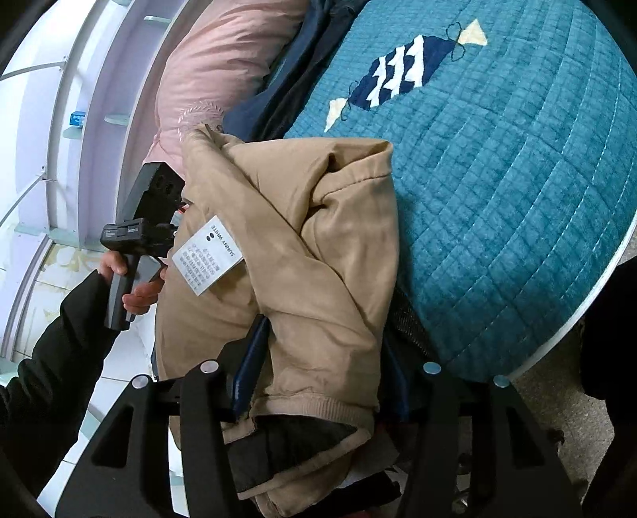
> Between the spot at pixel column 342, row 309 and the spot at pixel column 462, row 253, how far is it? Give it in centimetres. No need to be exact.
6 cm.
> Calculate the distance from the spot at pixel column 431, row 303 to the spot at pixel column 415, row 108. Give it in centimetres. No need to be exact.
12 cm.
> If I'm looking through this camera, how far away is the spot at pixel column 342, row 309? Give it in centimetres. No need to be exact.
9 cm.
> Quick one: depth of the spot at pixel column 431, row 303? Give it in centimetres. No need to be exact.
10 cm.
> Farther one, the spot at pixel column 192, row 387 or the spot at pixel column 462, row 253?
The spot at pixel column 462, row 253.
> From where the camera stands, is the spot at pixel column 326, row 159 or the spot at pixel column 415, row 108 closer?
The spot at pixel column 326, row 159.
